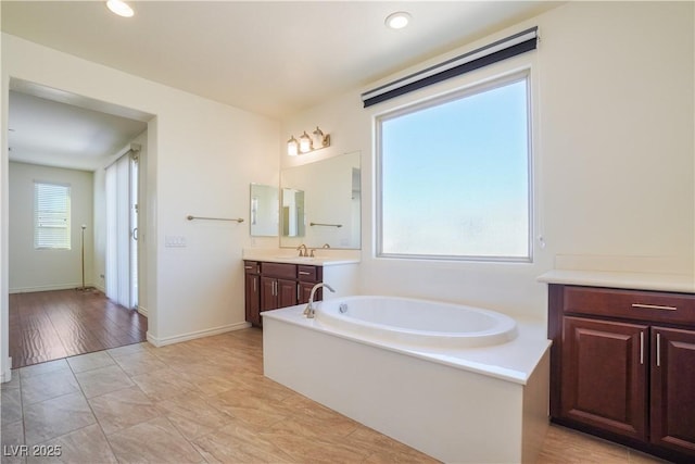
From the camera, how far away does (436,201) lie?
2830 millimetres

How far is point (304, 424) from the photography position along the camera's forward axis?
178cm

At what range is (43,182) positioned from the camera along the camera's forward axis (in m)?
6.11

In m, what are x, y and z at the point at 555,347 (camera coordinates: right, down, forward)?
(1.12, 0.62, 1.72)

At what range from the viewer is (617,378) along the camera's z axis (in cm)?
155

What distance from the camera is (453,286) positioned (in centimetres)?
255

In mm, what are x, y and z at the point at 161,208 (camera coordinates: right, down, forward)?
(-1808, -232, 3096)

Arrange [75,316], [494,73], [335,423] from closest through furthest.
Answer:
1. [335,423]
2. [494,73]
3. [75,316]

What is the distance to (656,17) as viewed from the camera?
1.78m

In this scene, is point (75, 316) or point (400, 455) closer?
point (400, 455)

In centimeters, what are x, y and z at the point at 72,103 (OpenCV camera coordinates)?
(-240, -112, 279)

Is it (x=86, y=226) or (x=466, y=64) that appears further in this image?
(x=86, y=226)

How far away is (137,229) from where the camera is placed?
4.47 metres

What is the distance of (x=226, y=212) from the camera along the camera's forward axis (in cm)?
362

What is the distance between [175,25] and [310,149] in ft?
5.63

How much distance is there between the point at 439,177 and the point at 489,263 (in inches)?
34.3

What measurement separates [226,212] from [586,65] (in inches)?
134

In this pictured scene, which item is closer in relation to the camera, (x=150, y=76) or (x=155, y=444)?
(x=155, y=444)

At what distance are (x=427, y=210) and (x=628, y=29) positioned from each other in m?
1.69

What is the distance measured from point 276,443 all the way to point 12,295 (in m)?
6.97

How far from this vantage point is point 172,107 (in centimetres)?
318

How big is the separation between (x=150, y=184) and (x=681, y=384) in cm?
404

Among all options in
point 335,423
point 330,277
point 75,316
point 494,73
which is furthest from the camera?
point 75,316
